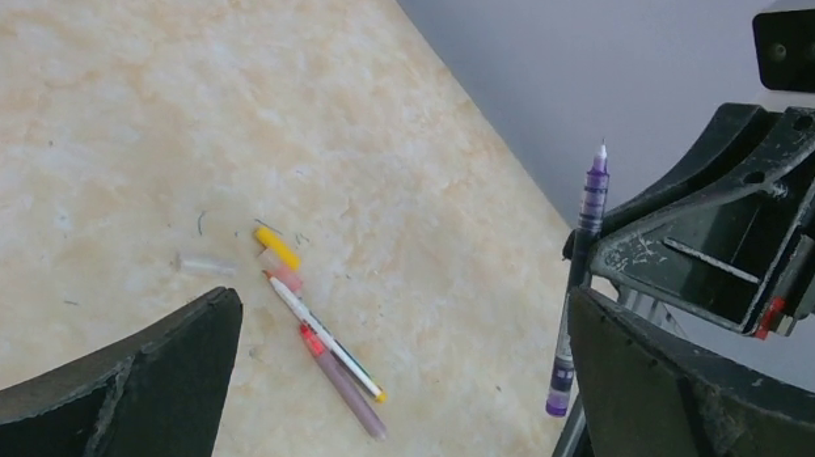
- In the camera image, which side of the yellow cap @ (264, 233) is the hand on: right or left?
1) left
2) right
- 2
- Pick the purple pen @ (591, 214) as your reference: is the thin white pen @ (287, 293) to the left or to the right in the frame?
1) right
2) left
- 2
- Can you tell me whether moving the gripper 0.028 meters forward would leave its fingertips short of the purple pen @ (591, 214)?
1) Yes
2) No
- 1
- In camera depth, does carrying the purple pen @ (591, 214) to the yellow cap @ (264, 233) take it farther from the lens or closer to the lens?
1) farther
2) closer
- 1
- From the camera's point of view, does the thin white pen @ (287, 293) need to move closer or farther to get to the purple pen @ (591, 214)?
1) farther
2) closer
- 2
